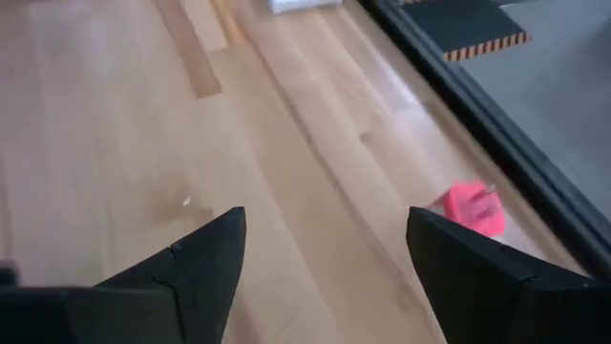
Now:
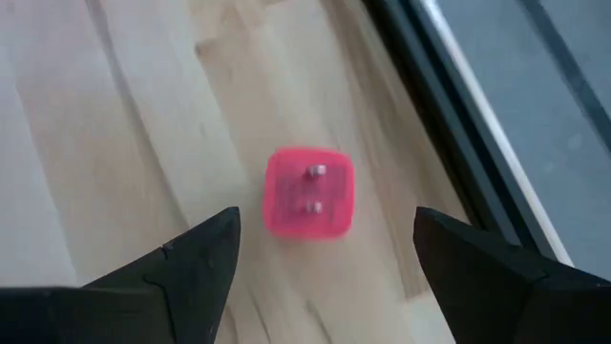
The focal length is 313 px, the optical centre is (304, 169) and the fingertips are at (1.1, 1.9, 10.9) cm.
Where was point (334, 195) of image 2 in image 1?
[493, 207]
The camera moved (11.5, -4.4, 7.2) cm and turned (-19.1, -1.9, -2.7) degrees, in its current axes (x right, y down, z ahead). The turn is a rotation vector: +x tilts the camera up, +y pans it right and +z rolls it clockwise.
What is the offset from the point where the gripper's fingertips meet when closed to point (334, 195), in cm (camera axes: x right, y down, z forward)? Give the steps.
Match in image 1: (493, 207)
Lens distortion: small
With the camera's turn undone = (493, 207) rotated by (19.1, 1.9, 2.7) degrees = (510, 111)
Parallax in x = 510 - 334 = 176 px
Pixels from centre = 510 - 304 = 206 px
Depth = (focal length × move right - pixels from centre × move ahead) / parallax = (313 × 11.5 - 206 × 7.2) / 176 = (3599.5 - 1483.2) / 176 = 2116.3 / 176 = 12.0 cm
Right of the camera = (x - centre x) × depth / focal length = (334 - 304) × 12.0 / 313 = 1.2 cm
Down from the camera = (y - centre y) × depth / focal length = (195 - 169) × 12.0 / 313 = 1.0 cm
From the fingertips = (right, down, depth) - fingertips = (1.2, 1.0, 12.0) - (1.1, 1.9, 10.9) = (0.1, -0.9, 1.1) cm
Between the fingers? maybe
